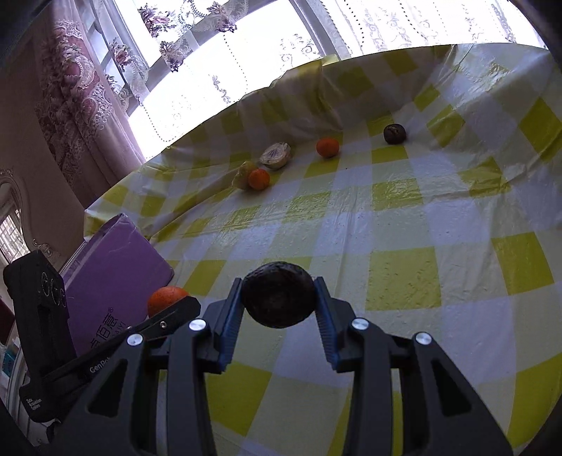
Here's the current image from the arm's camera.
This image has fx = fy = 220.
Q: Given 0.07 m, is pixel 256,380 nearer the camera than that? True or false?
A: False
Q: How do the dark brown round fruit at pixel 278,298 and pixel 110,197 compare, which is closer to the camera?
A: dark brown round fruit at pixel 278,298
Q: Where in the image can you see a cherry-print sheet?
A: No cherry-print sheet in this image
